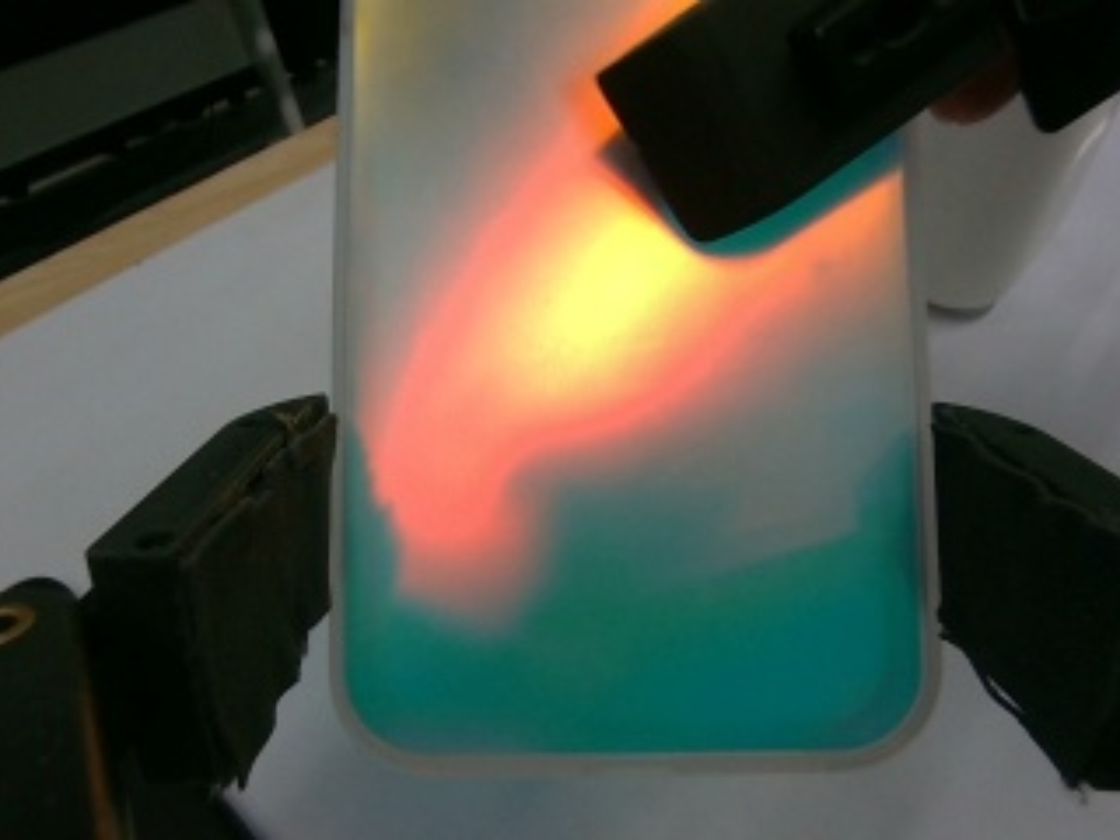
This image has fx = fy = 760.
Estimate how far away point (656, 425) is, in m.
0.093
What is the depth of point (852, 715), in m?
0.089
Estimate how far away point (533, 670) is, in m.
0.092
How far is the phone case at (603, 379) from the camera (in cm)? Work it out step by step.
Actual size ~ 7.2 cm
Endpoints: (337, 379), (922, 379)
Size in pixels = 922 - 337 = 585 px
Depth = focal length * actual size / size in pixels = 760 * 7.2 / 585 = 9.4 cm
